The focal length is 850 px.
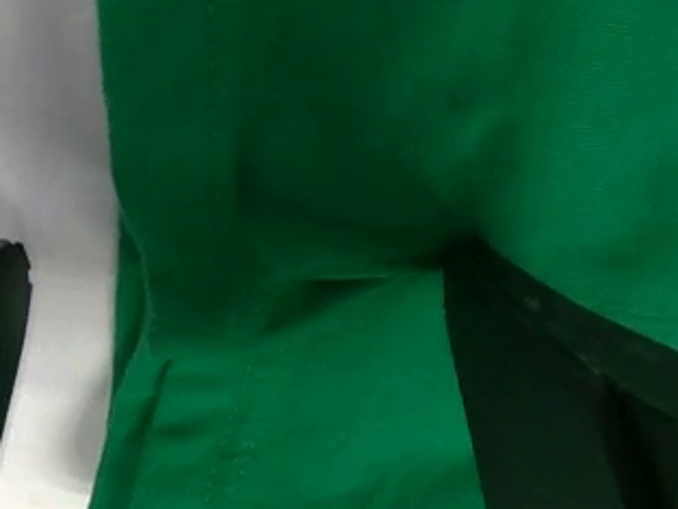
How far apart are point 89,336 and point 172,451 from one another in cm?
2.8

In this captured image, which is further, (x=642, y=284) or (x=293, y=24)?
(x=642, y=284)

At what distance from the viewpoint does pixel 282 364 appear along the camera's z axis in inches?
6.39

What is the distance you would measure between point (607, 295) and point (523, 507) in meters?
0.049

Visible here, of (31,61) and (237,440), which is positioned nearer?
(31,61)

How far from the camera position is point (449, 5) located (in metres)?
0.117

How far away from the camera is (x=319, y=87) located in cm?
12.2

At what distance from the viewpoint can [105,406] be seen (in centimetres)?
18.0

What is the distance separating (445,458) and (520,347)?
79 mm

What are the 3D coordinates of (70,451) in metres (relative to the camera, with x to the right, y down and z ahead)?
(-0.060, 0.043, 0.188)

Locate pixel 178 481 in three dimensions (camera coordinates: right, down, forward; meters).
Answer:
(-0.033, 0.046, 0.176)

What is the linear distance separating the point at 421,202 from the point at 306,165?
20 mm

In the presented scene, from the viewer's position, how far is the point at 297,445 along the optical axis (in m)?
0.176

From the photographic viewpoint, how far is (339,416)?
0.568 feet

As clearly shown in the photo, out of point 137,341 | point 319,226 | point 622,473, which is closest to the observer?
point 622,473

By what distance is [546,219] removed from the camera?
0.139m

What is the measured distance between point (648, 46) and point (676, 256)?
0.125 ft

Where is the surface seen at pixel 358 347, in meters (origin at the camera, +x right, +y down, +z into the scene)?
(0.003, 0.017, 0.162)

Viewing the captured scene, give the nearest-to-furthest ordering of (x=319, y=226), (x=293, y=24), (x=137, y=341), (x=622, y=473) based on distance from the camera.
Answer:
1. (x=622, y=473)
2. (x=293, y=24)
3. (x=319, y=226)
4. (x=137, y=341)

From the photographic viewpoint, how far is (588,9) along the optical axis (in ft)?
0.389

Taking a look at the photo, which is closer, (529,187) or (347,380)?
(529,187)

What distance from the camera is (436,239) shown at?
14.2 cm

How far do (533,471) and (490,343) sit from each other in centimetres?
2.2
